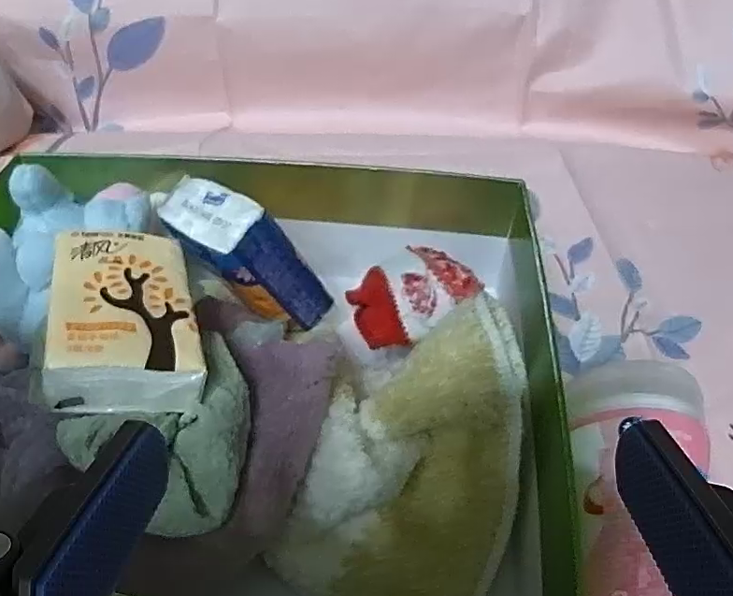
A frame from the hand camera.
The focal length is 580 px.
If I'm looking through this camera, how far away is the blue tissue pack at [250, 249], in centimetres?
The depth is 21.0 centimetres.
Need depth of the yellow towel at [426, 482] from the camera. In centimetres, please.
Somewhere near 20.6 centimetres.
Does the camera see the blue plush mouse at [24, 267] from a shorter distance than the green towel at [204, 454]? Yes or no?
no
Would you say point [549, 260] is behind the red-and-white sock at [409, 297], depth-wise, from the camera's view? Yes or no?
yes
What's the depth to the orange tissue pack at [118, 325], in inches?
Depth: 6.8 inches.
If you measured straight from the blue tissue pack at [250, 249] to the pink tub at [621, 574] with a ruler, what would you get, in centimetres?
I'd say 17.0 centimetres.
